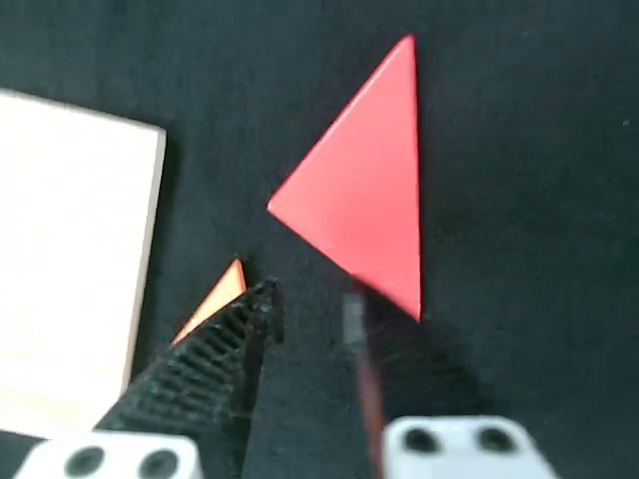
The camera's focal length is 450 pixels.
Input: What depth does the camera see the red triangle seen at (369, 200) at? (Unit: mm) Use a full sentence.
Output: The z-distance from the camera to the red triangle seen at (369, 200) is 154 mm.
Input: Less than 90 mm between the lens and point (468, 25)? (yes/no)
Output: no
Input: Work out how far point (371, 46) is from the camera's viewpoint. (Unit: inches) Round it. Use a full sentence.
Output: In camera coordinates, point (371, 46) has a depth of 6 in.
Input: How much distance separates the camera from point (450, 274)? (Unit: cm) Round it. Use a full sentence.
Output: Measured from the camera, point (450, 274) is 16 cm away.
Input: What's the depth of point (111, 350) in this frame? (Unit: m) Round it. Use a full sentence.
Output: Along the camera's viewing axis, point (111, 350) is 0.17 m out.
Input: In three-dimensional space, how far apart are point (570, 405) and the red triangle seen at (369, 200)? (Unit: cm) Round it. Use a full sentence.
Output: Taking depth into account, point (570, 405) and the red triangle seen at (369, 200) are 12 cm apart.
